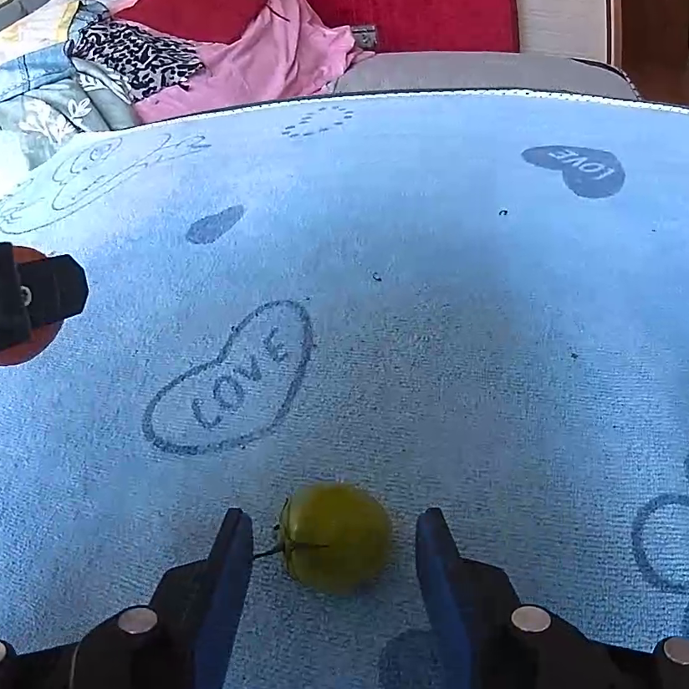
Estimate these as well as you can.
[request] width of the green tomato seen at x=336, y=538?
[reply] 3.0 cm
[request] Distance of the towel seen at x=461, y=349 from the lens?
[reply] 18.5 cm
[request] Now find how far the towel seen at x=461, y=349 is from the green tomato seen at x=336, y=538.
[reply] 9.3 cm
